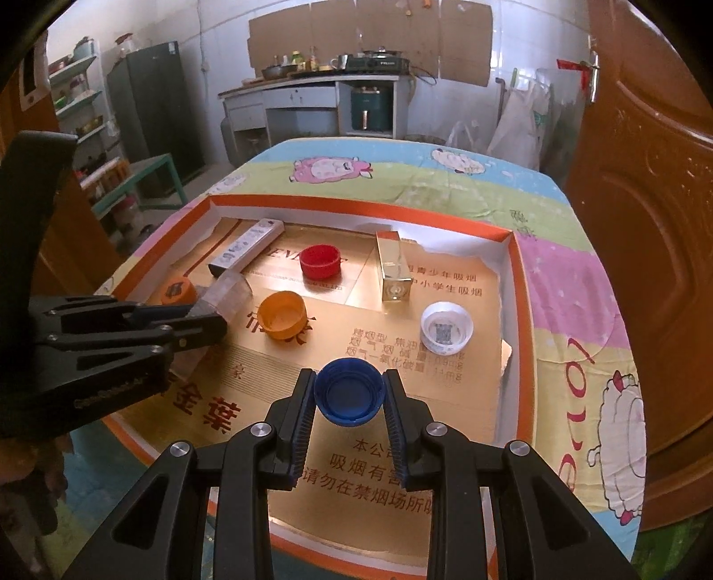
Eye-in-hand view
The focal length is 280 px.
Question: How far is the surface at x=398, y=294 to the surface at x=239, y=161? Give it in centimeters.
Answer: 214.6

Question: How far is the surface at x=203, y=146 to the surface at x=263, y=433? Give it in centimeters.
Answer: 308.6

Question: How far is the surface at x=179, y=425 to the surface at x=428, y=342? Give it in centimeters.
Answer: 15.6

